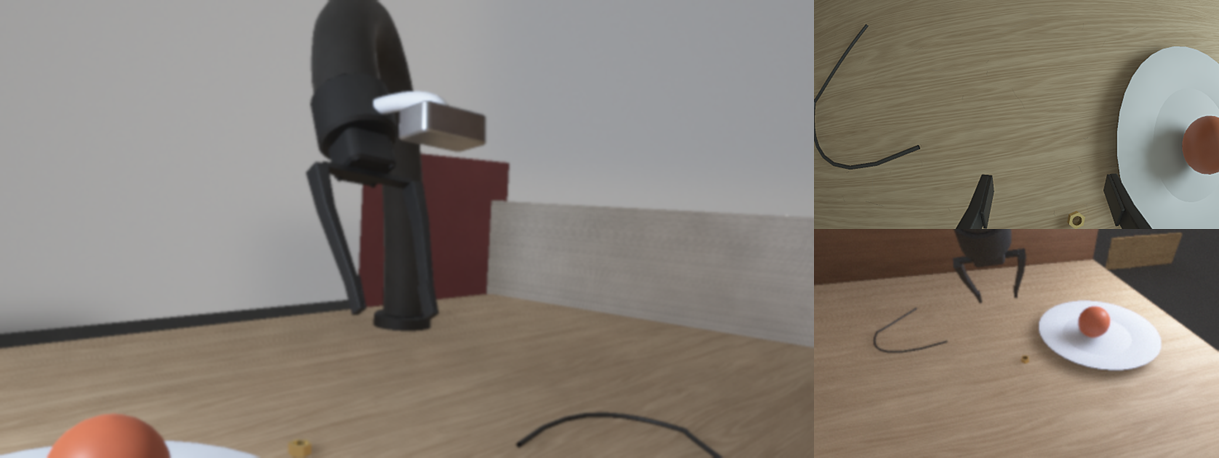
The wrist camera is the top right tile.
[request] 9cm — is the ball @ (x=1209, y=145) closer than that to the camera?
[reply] no
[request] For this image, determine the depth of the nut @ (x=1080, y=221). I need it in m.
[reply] 0.226
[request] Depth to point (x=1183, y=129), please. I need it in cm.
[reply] 25.1
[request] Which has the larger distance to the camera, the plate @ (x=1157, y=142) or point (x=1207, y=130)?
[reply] plate @ (x=1157, y=142)
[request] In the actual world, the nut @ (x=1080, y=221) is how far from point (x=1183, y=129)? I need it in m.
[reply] 0.174
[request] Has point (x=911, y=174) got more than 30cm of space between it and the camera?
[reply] no
